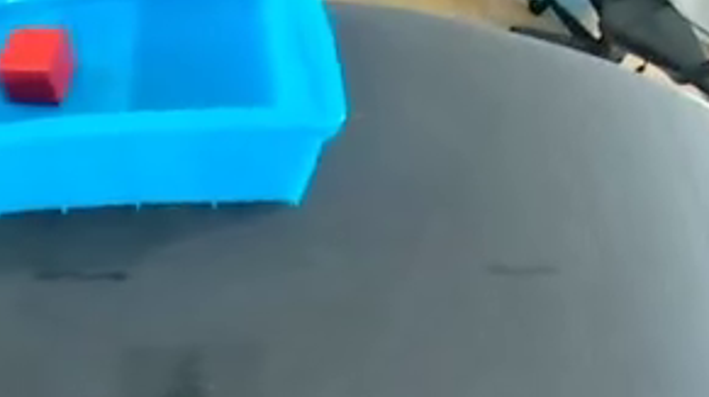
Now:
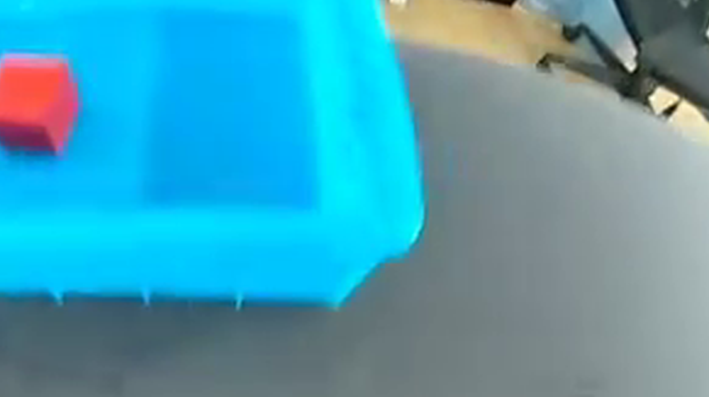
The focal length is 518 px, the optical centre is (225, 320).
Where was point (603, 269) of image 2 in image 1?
[538, 179]
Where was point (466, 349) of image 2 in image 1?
[412, 241]
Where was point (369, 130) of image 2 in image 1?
[305, 54]
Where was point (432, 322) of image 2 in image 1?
[380, 220]
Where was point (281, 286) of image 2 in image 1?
[246, 184]
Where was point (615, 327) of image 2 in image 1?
[553, 228]
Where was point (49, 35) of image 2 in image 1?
[46, 13]
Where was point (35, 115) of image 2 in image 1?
[41, 68]
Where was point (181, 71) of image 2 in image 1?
[159, 35]
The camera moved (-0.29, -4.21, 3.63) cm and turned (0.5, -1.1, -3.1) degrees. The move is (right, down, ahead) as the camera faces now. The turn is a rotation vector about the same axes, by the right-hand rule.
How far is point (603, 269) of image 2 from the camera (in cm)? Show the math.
Same point in image 1: (538, 179)
Lens distortion: too large to triangulate
Depth: about 20.6 cm
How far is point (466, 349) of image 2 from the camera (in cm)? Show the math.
Same point in image 1: (412, 241)
Lens distortion: too large to triangulate
Depth: about 19.3 cm
